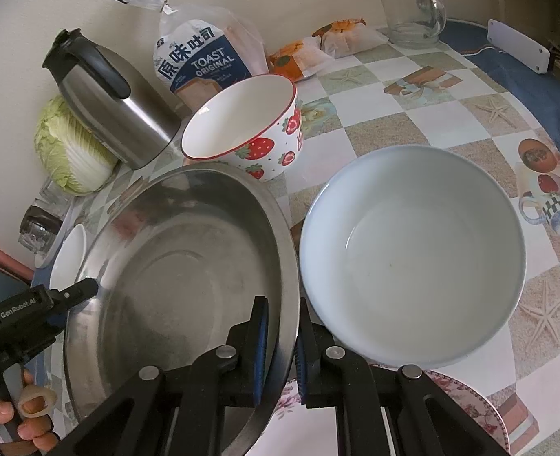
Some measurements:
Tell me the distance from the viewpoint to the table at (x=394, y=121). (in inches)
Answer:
8.1in.
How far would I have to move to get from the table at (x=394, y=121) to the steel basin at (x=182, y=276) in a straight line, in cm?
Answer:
22.9cm.
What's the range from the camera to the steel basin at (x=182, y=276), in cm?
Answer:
17.5cm.
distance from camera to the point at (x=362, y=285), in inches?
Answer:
5.0in.
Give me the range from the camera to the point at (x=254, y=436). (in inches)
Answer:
2.8in.
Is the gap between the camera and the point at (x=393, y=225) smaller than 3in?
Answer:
No.
